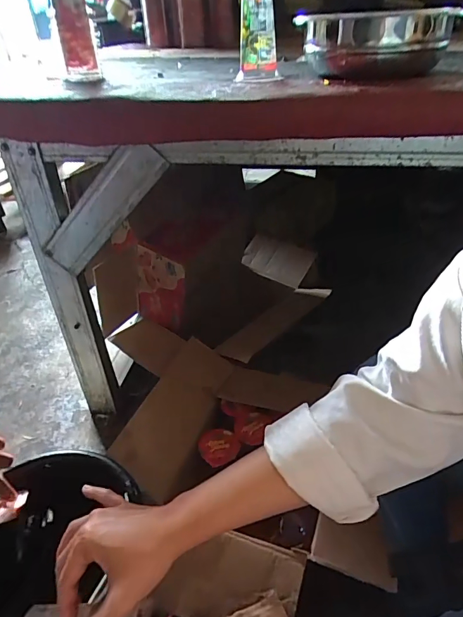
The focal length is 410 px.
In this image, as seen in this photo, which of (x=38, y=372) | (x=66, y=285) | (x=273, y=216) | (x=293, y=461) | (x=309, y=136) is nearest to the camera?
(x=293, y=461)

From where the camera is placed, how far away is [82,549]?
0.32 metres

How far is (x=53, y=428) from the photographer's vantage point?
94.7cm

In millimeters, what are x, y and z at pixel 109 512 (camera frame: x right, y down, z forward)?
(-102, 171, 346)

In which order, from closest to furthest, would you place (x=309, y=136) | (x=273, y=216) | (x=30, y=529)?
(x=309, y=136)
(x=30, y=529)
(x=273, y=216)

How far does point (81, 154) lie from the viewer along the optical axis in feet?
2.02

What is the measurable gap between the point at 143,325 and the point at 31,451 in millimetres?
364

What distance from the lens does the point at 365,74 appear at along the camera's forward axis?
550 mm

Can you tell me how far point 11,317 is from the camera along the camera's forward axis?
1.30m

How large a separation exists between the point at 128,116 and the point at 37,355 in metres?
0.81

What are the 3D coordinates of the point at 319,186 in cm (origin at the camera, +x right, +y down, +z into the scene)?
(26.9, -37.3, 123.6)

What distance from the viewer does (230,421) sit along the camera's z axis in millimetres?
783

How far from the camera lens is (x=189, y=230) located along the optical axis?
3.808 feet

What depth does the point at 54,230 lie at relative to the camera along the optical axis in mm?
705

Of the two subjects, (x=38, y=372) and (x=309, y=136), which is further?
(x=38, y=372)

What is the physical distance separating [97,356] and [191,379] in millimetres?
203

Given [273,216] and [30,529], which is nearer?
[30,529]

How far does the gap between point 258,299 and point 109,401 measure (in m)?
0.44

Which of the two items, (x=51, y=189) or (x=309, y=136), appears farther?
(x=51, y=189)

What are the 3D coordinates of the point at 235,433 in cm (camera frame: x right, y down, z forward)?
(0.9, 23.4, 76.7)

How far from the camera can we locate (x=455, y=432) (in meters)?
0.30

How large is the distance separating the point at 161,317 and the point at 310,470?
0.71 m

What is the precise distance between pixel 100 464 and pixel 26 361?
64.6 centimetres
